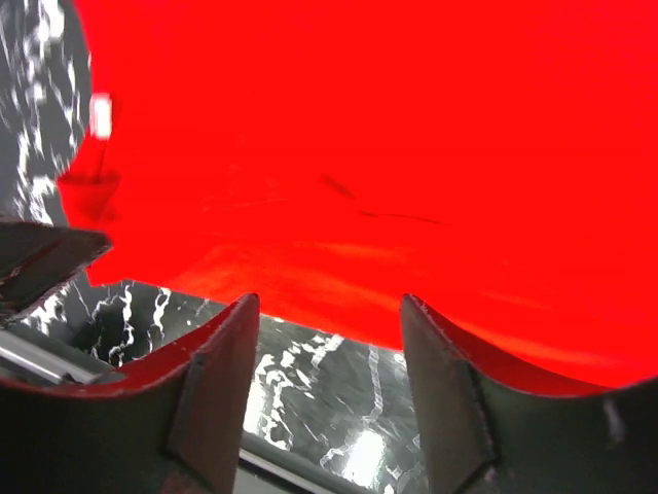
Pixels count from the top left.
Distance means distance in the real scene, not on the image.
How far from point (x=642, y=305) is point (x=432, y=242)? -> 5.3 inches.
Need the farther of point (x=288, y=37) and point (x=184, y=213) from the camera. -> Point (x=184, y=213).
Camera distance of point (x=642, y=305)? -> 9.8 inches.
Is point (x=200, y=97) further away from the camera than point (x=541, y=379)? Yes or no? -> Yes.
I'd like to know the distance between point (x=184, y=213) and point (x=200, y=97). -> 3.5 inches.
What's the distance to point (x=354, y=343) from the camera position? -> 12.3 inches.
